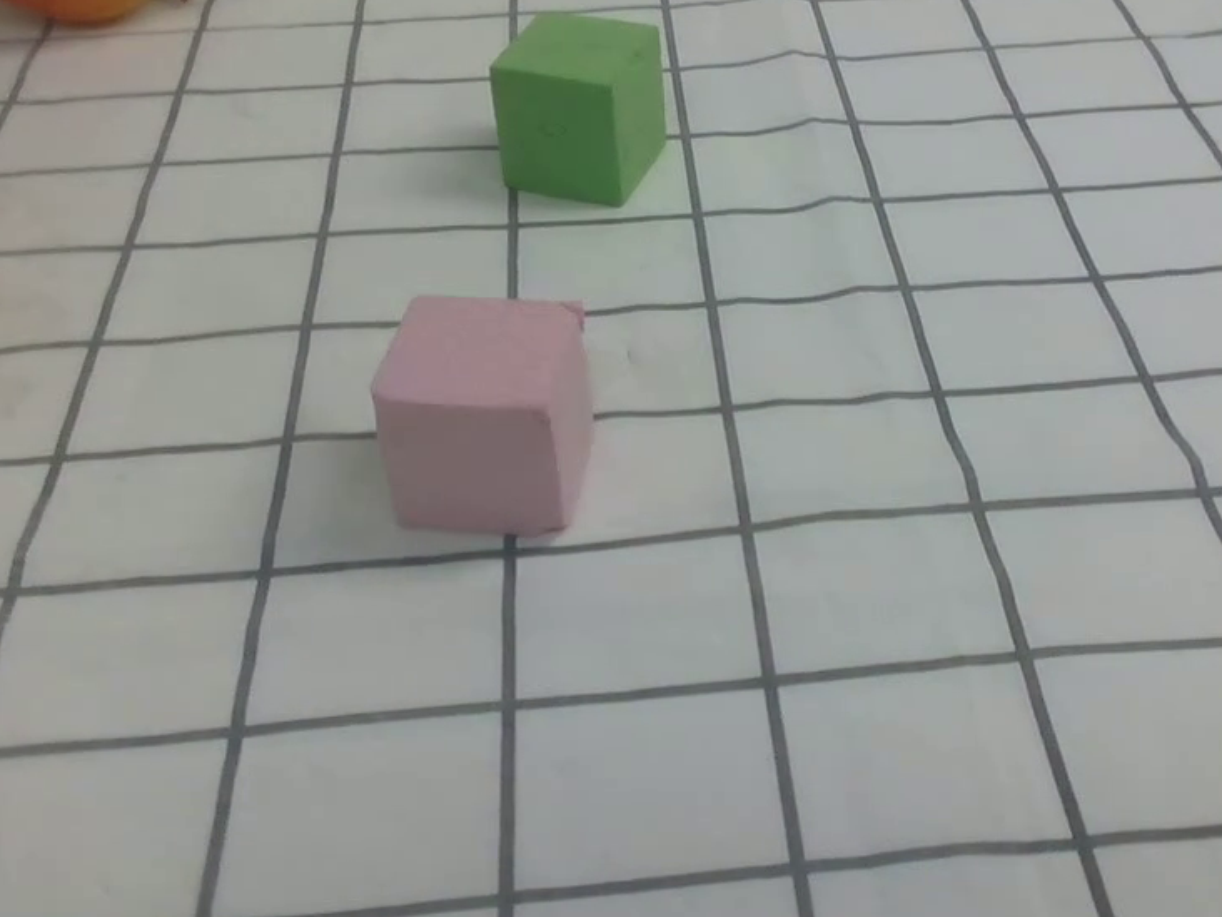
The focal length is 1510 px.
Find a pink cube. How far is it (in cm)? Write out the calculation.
Location: (484, 385)
Opposite edges: (476, 532), (487, 300)
Apparent size = sqrt((487 - 476)^2 + (532 - 300)^2) = 232 px
Physical size: about 4.6 cm
Depth = focal length * physical size / apparent size = 1510 * 4.6 / 232 = 29.9 cm
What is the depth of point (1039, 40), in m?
0.453
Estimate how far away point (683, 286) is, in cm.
36.7
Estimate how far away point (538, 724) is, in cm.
27.0
